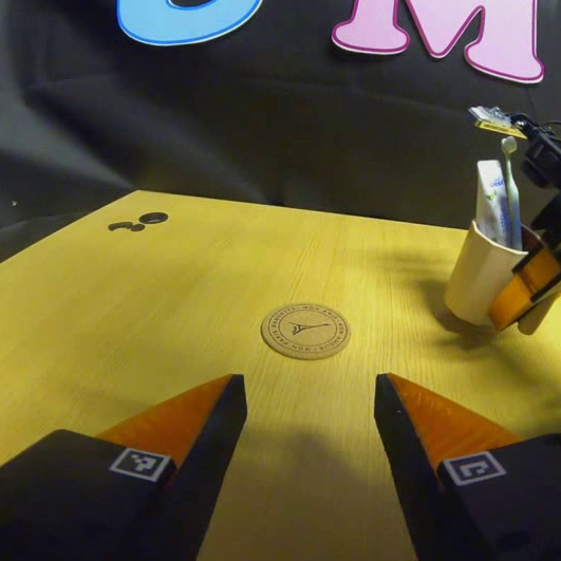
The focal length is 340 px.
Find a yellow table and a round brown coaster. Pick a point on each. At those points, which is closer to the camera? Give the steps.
Yellow table: at (85, 318), depth ≈ 28.1 cm
Round brown coaster: at (305, 331), depth ≈ 31.1 cm
Comparison: 28.1 < 31.1
Closer to the camera: yellow table
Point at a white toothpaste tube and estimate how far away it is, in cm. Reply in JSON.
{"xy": [489, 203], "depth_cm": 27.9}
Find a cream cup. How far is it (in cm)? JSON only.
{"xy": [473, 278], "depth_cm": 28.9}
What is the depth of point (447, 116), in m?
0.502
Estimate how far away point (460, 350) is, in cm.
28.9
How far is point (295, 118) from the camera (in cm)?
53.3
